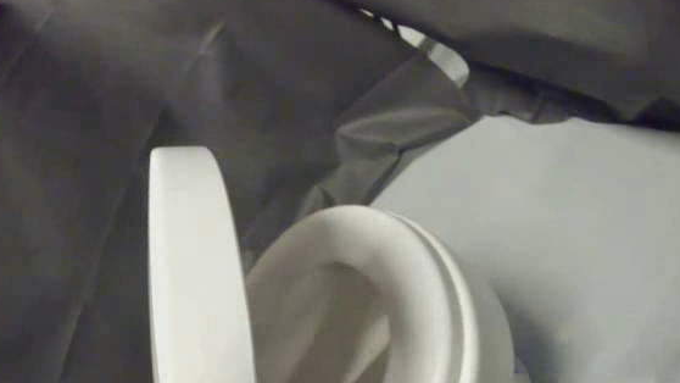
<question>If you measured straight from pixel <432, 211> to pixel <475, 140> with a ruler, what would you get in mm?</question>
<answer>That's roughly 212 millimeters.</answer>
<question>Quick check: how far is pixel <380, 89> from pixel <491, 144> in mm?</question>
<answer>About 314 millimeters, straight-line.</answer>
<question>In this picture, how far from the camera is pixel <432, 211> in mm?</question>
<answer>The camera is 810 millimeters from pixel <432, 211>.</answer>
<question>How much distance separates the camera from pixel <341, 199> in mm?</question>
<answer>Around 1085 millimeters.</answer>
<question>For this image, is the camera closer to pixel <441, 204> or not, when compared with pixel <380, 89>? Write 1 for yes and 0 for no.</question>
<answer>1</answer>
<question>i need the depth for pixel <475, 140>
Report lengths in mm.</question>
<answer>It's roughly 829 millimeters from the lens.</answer>
